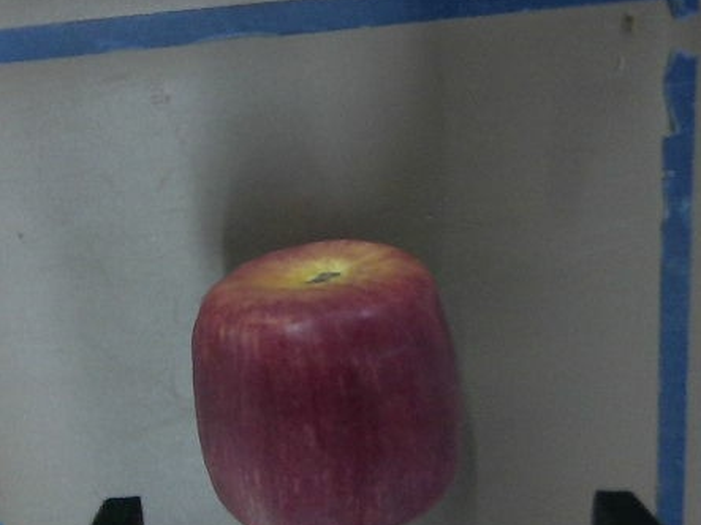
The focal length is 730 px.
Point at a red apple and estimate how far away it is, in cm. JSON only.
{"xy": [328, 386], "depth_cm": 17.1}
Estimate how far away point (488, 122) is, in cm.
22.5
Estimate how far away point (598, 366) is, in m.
0.25
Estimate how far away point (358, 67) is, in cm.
22.1
